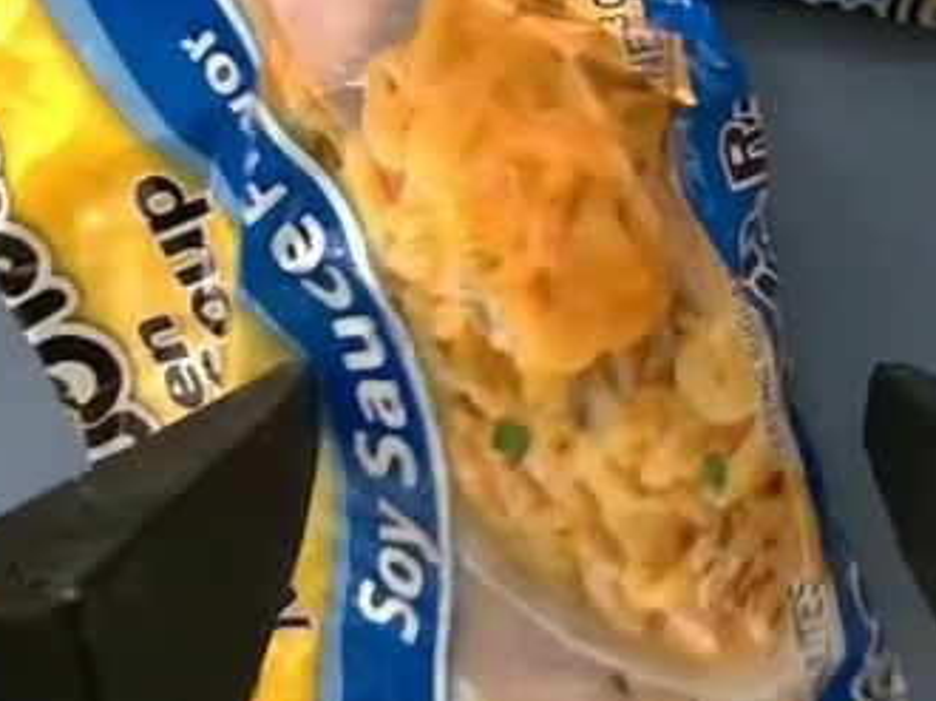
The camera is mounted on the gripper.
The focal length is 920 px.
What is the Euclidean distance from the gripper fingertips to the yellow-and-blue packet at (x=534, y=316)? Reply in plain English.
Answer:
Estimated at 2.6 cm.
